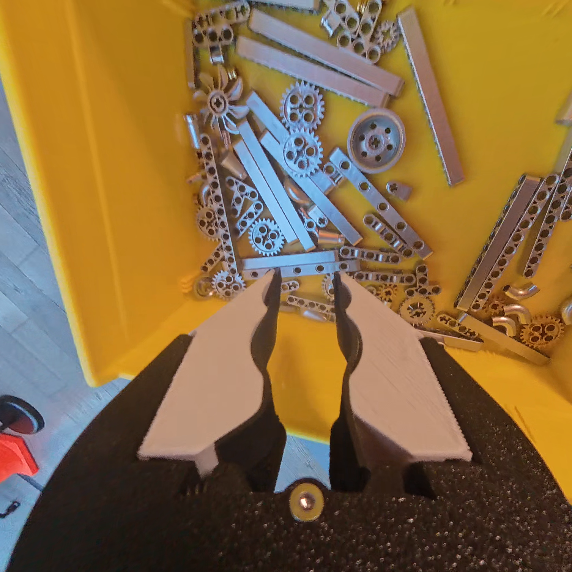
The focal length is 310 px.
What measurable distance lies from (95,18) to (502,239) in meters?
0.22

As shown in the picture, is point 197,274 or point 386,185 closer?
point 386,185

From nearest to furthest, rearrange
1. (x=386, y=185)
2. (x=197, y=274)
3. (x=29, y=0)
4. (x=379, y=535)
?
(x=379, y=535), (x=29, y=0), (x=386, y=185), (x=197, y=274)

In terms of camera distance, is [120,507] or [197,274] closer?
[120,507]

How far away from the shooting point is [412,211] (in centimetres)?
18.6

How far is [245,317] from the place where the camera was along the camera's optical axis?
10.5cm

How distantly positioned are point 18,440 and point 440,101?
2.33 meters

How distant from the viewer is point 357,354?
9.5 centimetres

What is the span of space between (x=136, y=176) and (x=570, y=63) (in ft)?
0.72

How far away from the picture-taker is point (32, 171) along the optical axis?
0.412ft

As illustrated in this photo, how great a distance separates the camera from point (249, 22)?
16.9 cm

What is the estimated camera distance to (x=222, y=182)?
0.662 ft

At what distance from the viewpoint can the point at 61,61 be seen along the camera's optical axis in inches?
4.92

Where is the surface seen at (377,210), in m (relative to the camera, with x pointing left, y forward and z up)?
(-0.056, 0.183, 0.045)

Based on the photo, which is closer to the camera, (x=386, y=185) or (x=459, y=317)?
(x=386, y=185)

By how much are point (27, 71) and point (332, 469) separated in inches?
9.39

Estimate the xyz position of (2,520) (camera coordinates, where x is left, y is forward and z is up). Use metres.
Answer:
(1.984, 2.223, -1.664)

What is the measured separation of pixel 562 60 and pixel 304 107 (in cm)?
12.7

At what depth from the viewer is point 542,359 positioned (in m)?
0.20

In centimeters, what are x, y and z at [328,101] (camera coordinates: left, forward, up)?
(-2.5, 17.7, 10.2)

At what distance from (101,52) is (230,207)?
92 mm

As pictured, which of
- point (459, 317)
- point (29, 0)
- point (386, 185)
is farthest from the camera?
point (459, 317)

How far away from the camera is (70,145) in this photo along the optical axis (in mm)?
134
